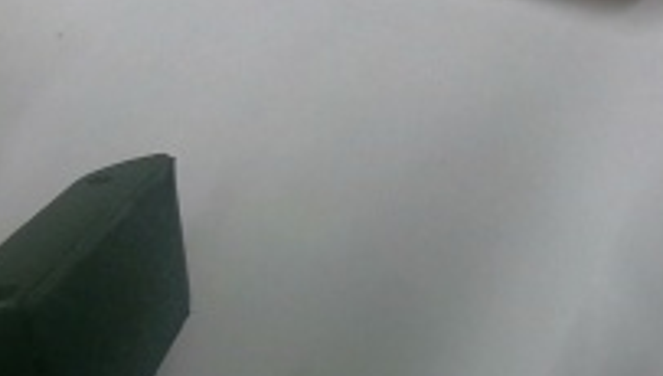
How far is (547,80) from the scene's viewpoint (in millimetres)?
150

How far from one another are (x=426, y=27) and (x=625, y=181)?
57 millimetres

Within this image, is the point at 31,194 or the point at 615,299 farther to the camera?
the point at 31,194

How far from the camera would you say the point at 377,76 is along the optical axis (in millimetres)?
155

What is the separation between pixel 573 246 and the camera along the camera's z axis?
5.04 inches

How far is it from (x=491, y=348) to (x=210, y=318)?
4.9 centimetres

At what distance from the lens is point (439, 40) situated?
159mm

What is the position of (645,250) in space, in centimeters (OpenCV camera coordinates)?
(5.9, 1.2, 12.6)

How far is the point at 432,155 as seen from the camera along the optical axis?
0.466ft

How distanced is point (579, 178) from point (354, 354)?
5.7 centimetres

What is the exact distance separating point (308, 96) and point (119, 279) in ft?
0.25

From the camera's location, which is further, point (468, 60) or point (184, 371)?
point (468, 60)

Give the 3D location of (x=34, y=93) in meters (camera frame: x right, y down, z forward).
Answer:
(-0.063, -0.020, 0.160)

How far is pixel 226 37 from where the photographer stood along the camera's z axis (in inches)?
6.47

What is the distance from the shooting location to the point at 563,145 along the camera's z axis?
0.462 feet

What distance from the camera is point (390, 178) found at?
140 mm

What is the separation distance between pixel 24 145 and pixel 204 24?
46 mm

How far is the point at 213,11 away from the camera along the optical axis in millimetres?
169

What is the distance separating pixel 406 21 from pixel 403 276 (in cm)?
6.4

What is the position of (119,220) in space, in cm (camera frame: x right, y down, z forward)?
(-2.5, 0.4, 8.9)

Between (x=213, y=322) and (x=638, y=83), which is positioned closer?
(x=213, y=322)
